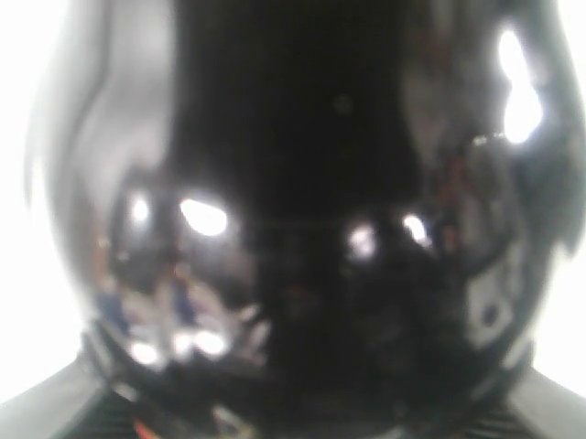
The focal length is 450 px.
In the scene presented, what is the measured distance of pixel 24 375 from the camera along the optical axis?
203 millimetres

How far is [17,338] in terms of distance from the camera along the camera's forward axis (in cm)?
21.6

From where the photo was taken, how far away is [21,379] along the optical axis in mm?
201
